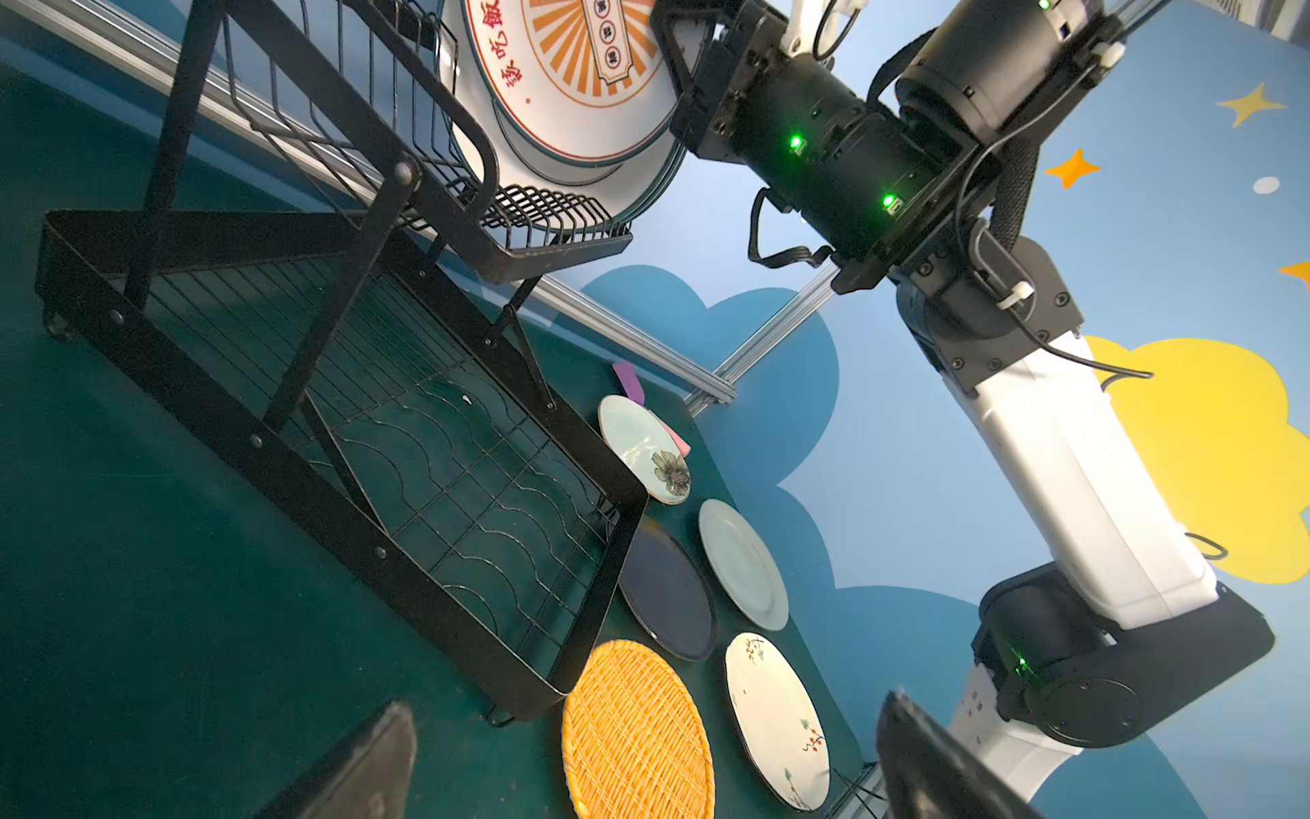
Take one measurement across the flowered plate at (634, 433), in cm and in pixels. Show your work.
Real span ≈ 19.7 cm
Opposite edges: (604, 398), (688, 495)
Span in pixels = sqrt((688 - 604)^2 + (495 - 398)^2) = 128 px
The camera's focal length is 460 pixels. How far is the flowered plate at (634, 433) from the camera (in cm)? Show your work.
Distance from the camera = focal length * real span / span in pixels = 460 * 19.7 / 128 = 70.8 cm
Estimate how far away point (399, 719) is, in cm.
8.6
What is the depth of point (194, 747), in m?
0.229
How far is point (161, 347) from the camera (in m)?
0.259
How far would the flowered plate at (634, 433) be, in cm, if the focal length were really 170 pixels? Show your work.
Distance from the camera = focal length * real span / span in pixels = 170 * 19.7 / 128 = 26.2 cm
